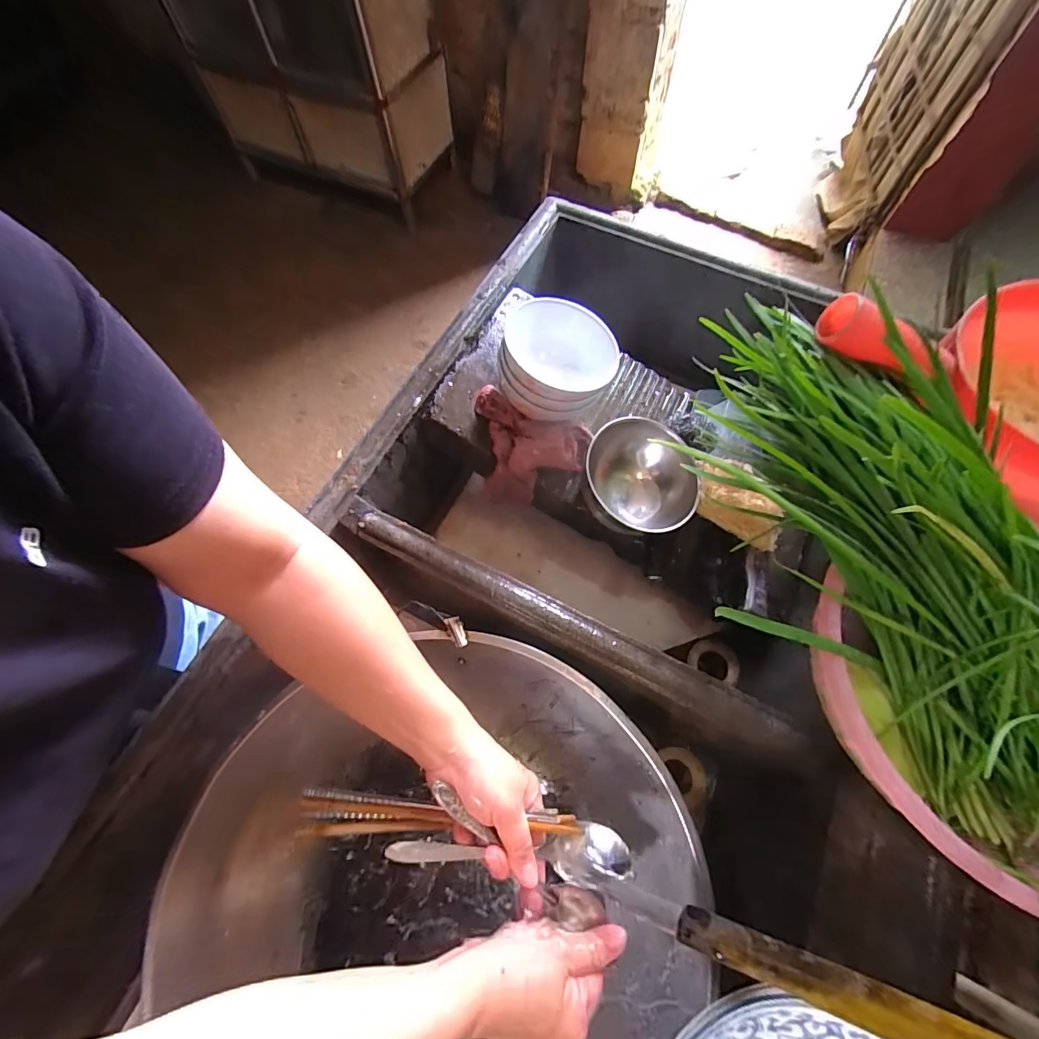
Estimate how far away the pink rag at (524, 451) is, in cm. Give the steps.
Opposite edges: (495, 387), (495, 497)
Physical span ≈ 11.6 cm
Span in the image = 497 − 387 = 110 px
Focal length ≈ 450 px
Distance from the camera = focal length × physical span ÷ span in the image = 450 × 11.6 ÷ 110 = 47.5 cm
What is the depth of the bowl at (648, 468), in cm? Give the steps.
Opposite edges: (639, 416), (639, 534)
Physical span ≈ 11.6 cm
Span in the image = 534 − 416 = 118 px
Distance from the camera = focal length × physical span ÷ span in the image = 450 × 11.6 ÷ 118 = 44.2 cm
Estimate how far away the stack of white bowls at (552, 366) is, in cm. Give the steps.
Opposite edges: (559, 297), (559, 421)
Physical span ≈ 12.1 cm
Span in the image = 421 − 297 = 124 px
Distance from the camera = focal length × physical span ÷ span in the image = 450 × 12.1 ÷ 124 = 43.9 cm
